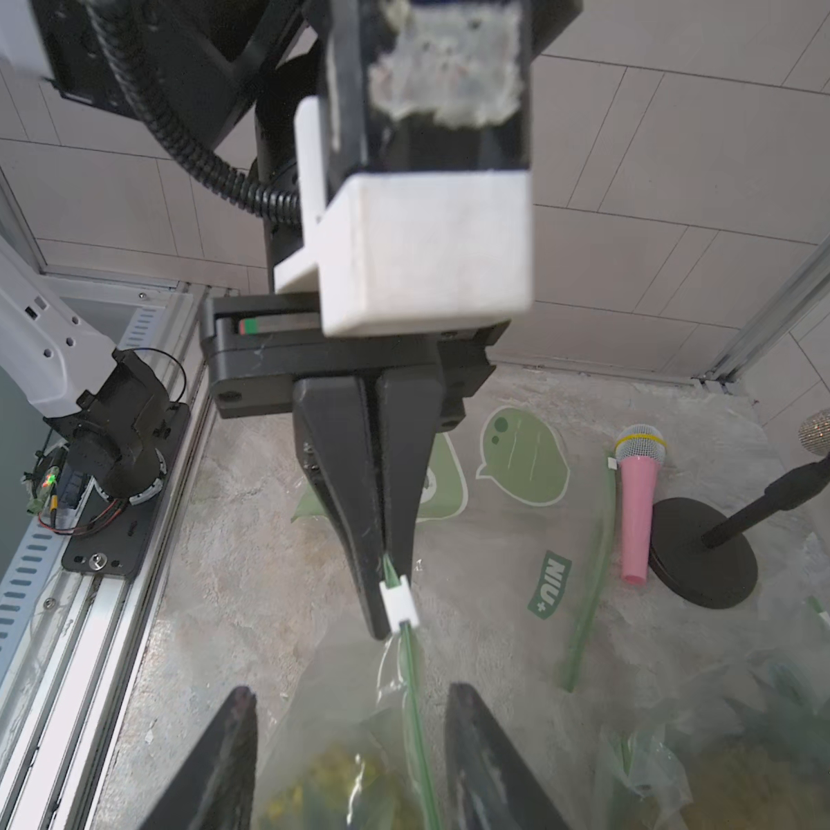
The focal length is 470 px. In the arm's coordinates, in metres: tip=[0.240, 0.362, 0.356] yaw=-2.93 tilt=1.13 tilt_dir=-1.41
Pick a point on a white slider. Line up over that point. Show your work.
White slider: at (398, 602)
Spot straight below the gripper: (302, 800)
Offset right in the image ≈ 0.016 m
Offset up in the image ≈ 0.029 m
Image right, in the arm's axes = (cos(yaw), sin(yaw)) = (cos(-2.93), sin(-2.93)) = (-0.978, -0.210)
Image up, in the arm's axes = (-sin(yaw), cos(yaw)) = (0.210, -0.978)
Move = offset right * image right + offset up * image up = 0.016 * (-0.978, -0.210) + 0.029 * (0.210, -0.978) = (-0.010, -0.032) m
Goal = tip + move = (0.240, 0.362) + (-0.010, -0.032) = (0.230, 0.330) m
Distance to move = sqrt((-0.010)^2 + (-0.032)^2) = 0.034 m
Already lined up (within 0.02 m)? 0.034 >= 0.02, so no
